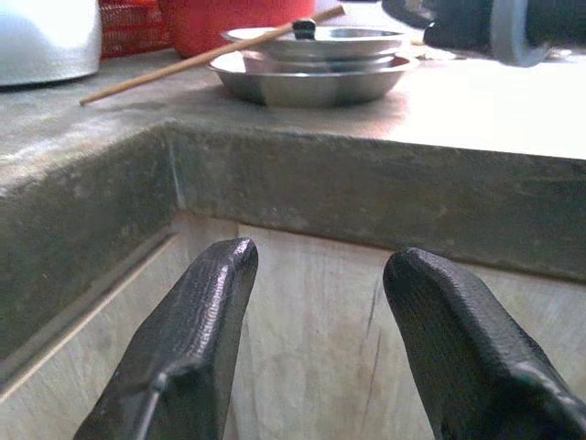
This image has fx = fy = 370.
- the spot at (569, 307) vs the spot at (243, 425) closest: The spot at (569, 307).
- the spot at (328, 35) depth estimate: 34.0 cm.
- the spot at (142, 204) distance from viewpoint: 25.4 cm.
